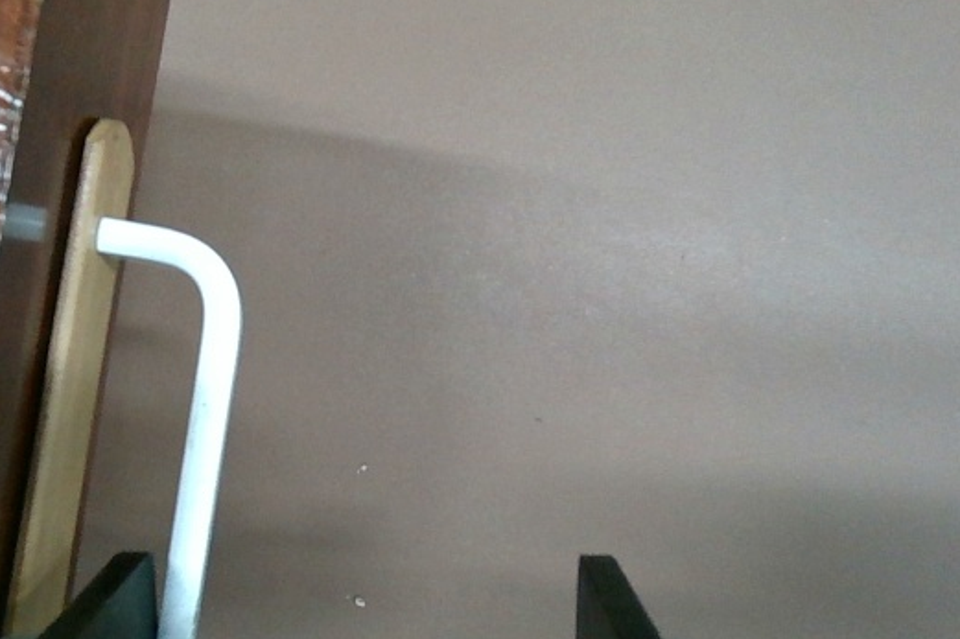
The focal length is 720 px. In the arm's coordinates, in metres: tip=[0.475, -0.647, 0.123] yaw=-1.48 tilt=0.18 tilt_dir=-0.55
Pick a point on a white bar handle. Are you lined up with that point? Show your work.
White bar handle: at (126, 240)
Going straight down, the gripper lands at: (355, 491)
Error right in the picture ≈ -0.047 m
Error up in the picture ≈ 0.078 m
Picture right, in the arm's axes = (cos(yaw), sin(yaw)) = (cos(-1.48), sin(-1.48)) = (0.091, -0.996)
Picture up, in the arm's axes = (-sin(yaw), cos(yaw)) = (0.996, 0.091)
Move = error right * picture right + error up * picture up = -0.047 * (0.091, -0.996) + 0.078 * (0.996, 0.091) = (0.073, 0.054) m
New position = tip + move = (0.475, -0.647) + (0.073, 0.054) = (0.548, -0.593) m
Length of the move = sqrt(0.073^2 + 0.054^2) = 0.091 m
Lined up (within 0.02 m)? 0.091 >= 0.02, so no
